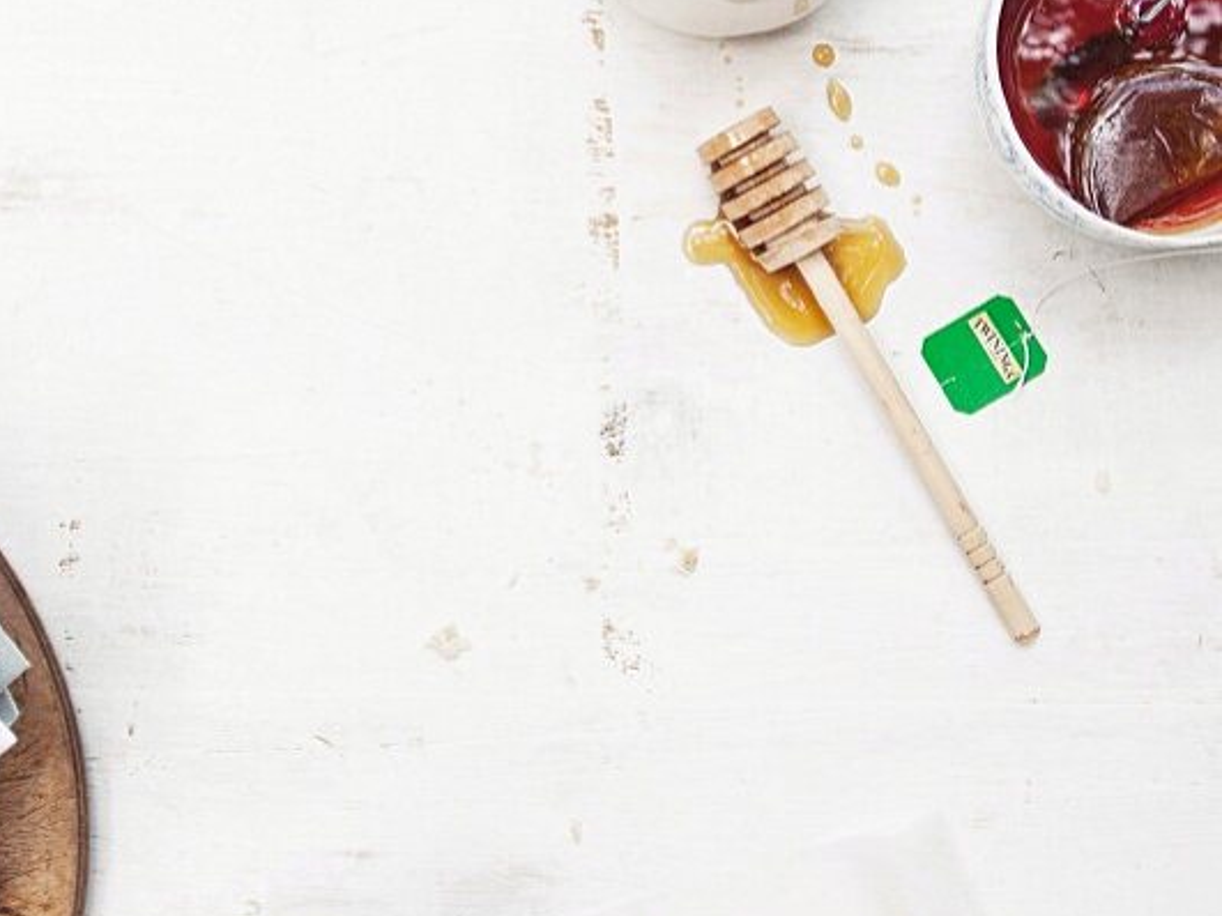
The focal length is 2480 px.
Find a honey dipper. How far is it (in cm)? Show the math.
Pixel: (802, 238)
Edges: (732, 127), (1029, 638)
Size in pixels = √((1029 − 732)² + (638 − 127)²) = 591 px
True size ≈ 16.6 cm
Depth = focal length × true size / size in pixels = 2480 × 16.6 / 591 = 69.7 cm
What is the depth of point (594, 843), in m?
0.690
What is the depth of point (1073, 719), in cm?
69.5
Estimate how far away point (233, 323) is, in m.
0.716
